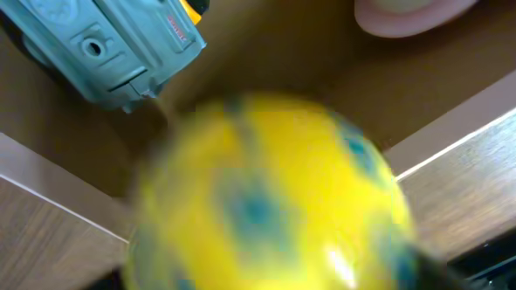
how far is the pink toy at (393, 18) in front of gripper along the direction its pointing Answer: Around 64 millimeters
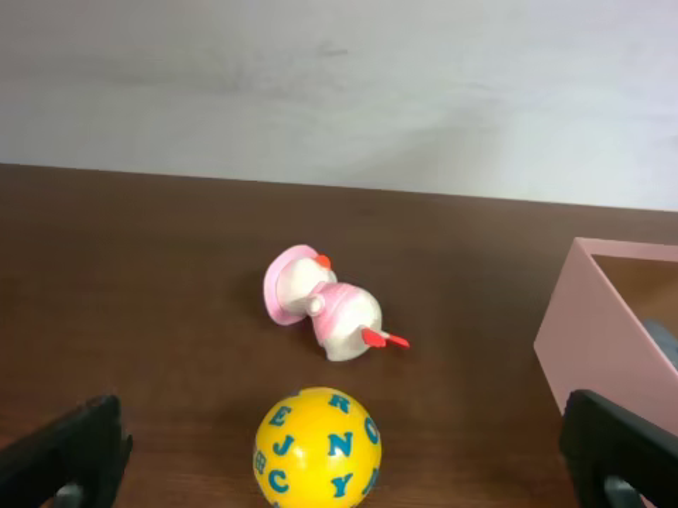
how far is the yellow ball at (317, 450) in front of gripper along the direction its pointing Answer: Around 87 millimeters
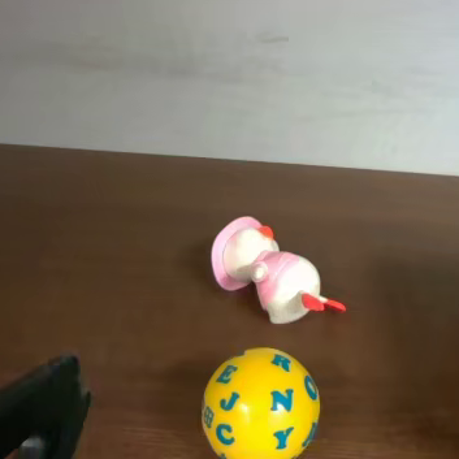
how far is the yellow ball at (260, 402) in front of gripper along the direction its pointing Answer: Around 88 millimeters
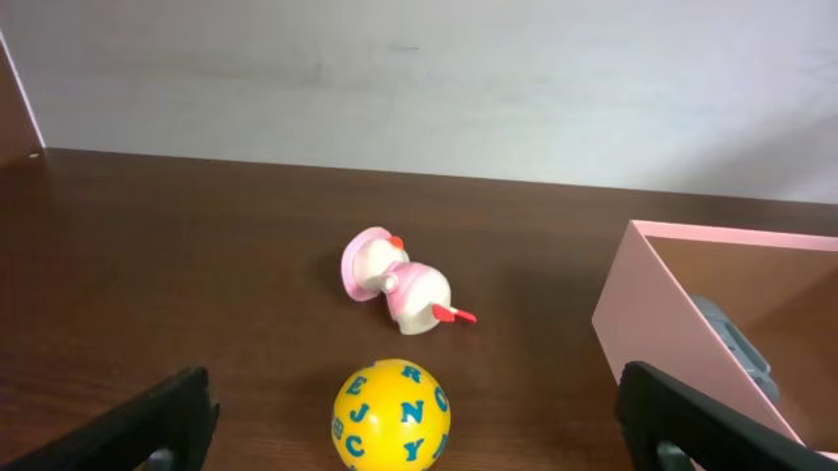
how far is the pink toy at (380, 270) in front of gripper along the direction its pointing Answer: Around 231 millimeters
